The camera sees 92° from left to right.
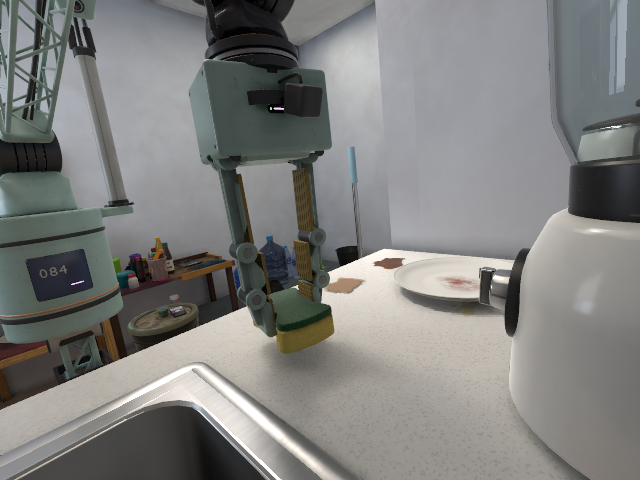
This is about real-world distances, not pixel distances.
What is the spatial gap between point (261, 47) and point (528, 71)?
1.591 feet

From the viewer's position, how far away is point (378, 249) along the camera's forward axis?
3.195 m

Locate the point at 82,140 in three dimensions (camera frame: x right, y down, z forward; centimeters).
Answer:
(-160.1, -67.1, 208.2)

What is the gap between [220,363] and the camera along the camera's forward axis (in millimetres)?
349

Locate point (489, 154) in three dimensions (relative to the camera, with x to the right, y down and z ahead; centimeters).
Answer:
(32.0, -16.1, 58.3)

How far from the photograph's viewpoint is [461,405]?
0.816 feet

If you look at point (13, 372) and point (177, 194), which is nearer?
point (13, 372)

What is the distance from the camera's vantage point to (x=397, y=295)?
0.483 m

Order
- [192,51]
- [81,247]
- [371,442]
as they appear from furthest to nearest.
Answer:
[192,51] → [81,247] → [371,442]

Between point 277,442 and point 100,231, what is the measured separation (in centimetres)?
98.9

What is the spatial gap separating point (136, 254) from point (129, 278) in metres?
0.227

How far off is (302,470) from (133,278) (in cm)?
213.7

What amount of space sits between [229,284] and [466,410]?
2.380 metres

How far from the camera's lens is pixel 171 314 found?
179.5cm

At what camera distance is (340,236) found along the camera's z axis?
3527 millimetres

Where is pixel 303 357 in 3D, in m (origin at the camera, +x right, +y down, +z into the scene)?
(-0.018, 0.130, 0.342)

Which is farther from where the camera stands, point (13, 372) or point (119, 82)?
point (119, 82)

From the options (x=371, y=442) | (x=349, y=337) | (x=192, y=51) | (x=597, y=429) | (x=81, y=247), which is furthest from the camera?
(x=192, y=51)

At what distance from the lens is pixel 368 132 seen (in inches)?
117.44

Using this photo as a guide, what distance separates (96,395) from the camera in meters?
0.316

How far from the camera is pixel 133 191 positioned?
2314 millimetres

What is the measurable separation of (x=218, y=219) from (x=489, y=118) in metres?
2.558

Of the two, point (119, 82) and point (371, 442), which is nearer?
point (371, 442)
